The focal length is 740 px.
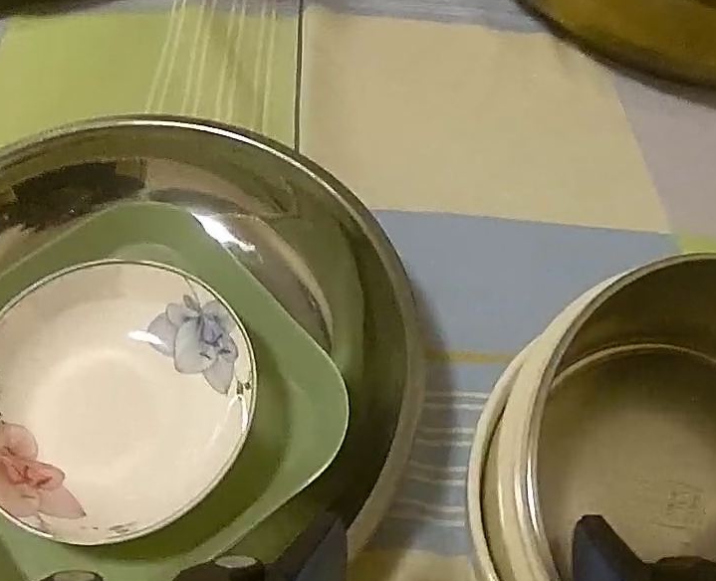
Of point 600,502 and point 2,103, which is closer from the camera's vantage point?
point 600,502

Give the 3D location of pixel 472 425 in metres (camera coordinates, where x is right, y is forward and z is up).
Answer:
(0.040, 0.254, -0.047)

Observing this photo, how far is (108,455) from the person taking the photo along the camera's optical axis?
232 millimetres

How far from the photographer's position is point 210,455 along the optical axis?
224mm

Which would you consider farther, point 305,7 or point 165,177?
point 305,7

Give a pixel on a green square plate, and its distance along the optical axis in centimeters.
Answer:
[304, 405], 24.6 centimeters

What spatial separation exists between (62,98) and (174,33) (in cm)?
7.3

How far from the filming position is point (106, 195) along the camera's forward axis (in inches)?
10.96

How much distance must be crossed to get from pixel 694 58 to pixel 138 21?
300 millimetres

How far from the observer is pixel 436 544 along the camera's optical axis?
226 millimetres

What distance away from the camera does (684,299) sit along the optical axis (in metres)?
0.175

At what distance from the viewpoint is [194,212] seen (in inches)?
10.94

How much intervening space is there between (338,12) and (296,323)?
0.711ft

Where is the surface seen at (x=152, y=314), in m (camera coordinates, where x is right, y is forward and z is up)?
(-0.073, 0.256, -0.008)

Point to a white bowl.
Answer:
(498, 514)

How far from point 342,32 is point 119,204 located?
0.558ft

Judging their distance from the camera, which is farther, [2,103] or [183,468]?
[2,103]

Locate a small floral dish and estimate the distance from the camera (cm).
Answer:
(105, 395), 24.4 cm

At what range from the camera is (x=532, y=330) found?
278 millimetres

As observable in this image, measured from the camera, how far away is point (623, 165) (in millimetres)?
339
